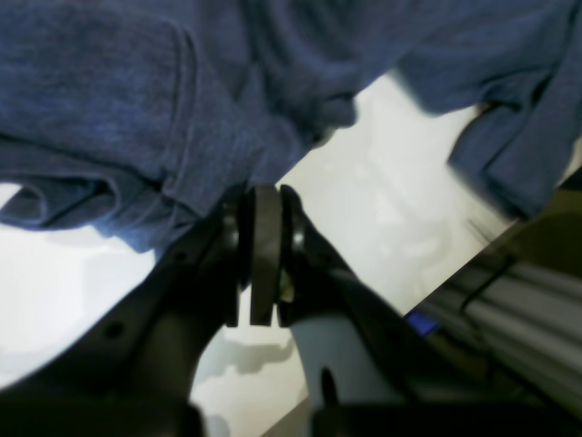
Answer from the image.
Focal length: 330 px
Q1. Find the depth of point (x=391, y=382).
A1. 2.1 inches

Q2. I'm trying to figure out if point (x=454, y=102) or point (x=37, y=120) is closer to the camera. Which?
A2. point (x=37, y=120)

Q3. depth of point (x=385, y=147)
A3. 9.1 inches

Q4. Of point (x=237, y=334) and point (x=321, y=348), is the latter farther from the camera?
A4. no

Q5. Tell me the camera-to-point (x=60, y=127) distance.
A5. 5.9 inches

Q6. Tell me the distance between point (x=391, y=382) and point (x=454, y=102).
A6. 8.9 inches

